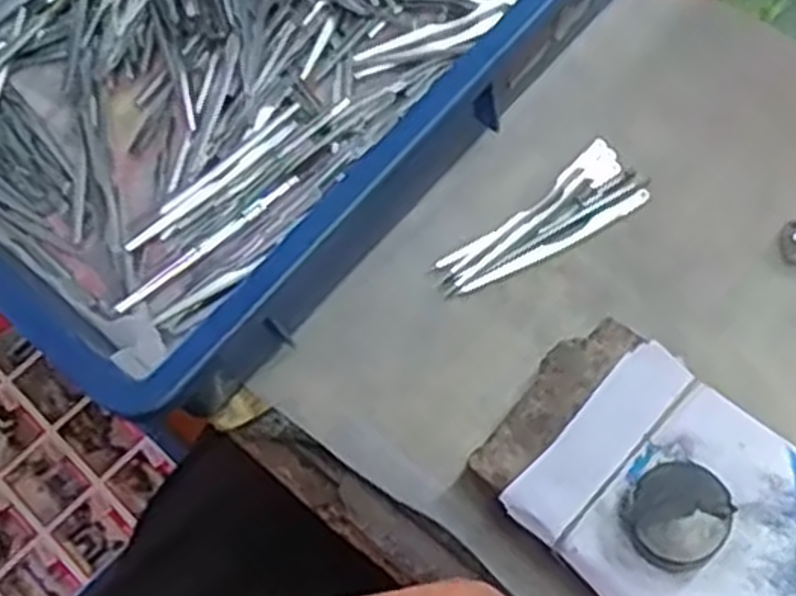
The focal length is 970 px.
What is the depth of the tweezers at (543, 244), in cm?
48.1
